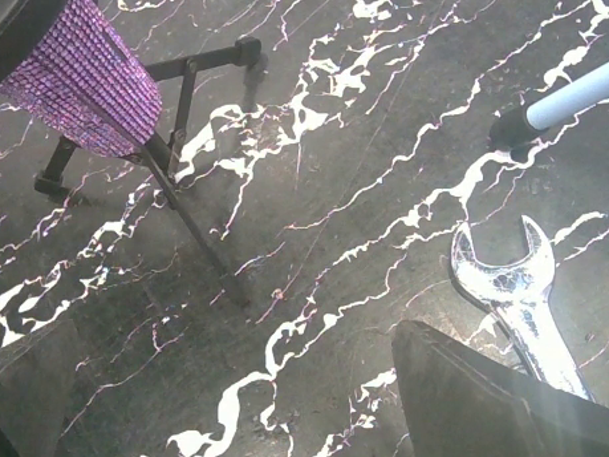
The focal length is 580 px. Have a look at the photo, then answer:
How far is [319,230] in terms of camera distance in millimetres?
321

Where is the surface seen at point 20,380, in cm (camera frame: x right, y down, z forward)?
(-5.6, 3.0, 10.5)

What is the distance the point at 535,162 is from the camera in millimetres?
311

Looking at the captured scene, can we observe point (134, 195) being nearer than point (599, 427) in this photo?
No

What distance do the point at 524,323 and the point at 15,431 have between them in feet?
0.773

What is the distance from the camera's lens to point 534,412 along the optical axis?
0.086 metres

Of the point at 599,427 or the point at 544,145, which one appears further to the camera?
the point at 544,145

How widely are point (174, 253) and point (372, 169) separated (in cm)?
12.3

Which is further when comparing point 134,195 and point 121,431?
point 134,195

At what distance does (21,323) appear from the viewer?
0.338 m

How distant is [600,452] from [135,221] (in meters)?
0.315

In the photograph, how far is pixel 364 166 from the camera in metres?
0.331

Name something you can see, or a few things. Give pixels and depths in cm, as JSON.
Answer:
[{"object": "silver wrench", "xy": [516, 299], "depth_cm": 28.2}]

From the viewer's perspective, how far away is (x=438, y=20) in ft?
1.174

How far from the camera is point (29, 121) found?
40.1 centimetres

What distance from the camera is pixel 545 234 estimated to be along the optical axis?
0.295 meters

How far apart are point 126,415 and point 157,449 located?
0.087 ft

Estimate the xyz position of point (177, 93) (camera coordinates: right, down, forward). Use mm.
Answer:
(-85, -89, 380)
